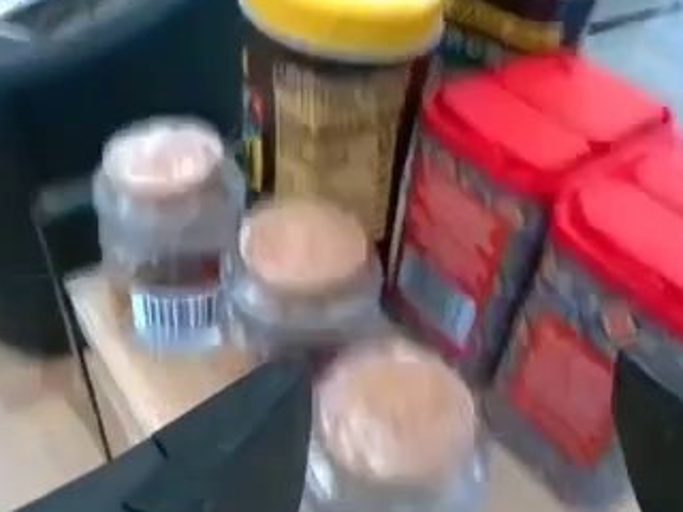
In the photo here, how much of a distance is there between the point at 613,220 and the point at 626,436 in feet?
0.19

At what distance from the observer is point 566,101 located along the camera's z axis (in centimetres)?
17.8

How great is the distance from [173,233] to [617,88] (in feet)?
0.41

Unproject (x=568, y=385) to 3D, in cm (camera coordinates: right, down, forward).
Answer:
(5.4, 3.0, 15.9)

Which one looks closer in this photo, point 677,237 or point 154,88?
point 677,237

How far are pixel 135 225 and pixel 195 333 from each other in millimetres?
43

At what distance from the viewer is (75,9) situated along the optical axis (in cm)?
34.4

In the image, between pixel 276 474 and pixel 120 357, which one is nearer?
pixel 276 474

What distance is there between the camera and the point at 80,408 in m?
0.36

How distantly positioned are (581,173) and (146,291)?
114 mm

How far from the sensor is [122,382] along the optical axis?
0.20m

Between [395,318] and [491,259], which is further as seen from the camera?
[395,318]

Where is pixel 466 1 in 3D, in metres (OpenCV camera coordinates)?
(0.038, -0.077, 0.209)

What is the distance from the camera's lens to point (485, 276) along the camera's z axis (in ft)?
0.58

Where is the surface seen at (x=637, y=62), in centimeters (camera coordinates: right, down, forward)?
(105.7, -69.0, 239.8)

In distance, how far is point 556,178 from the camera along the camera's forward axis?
0.509ft

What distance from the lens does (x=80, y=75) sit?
308 millimetres

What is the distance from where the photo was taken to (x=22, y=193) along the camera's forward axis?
0.31 metres

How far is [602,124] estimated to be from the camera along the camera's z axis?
0.17m

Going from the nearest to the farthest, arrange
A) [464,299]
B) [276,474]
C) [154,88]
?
[276,474], [464,299], [154,88]

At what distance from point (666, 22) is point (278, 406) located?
306.2 cm

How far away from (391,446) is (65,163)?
0.24m

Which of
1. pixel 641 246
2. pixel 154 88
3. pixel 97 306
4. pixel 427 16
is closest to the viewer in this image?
pixel 641 246
